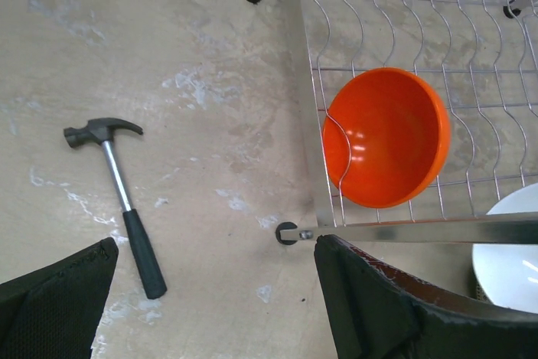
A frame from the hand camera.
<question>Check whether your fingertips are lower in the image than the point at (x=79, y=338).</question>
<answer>nope</answer>
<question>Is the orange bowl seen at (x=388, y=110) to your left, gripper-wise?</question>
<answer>nope</answer>
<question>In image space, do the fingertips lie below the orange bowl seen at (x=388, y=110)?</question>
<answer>yep</answer>
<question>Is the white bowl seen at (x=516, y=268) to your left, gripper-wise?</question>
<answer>nope</answer>
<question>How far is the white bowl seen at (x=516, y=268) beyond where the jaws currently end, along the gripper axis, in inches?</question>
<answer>3.5 in</answer>
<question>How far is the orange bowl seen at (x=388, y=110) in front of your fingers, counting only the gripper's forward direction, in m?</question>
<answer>0.151 m</answer>
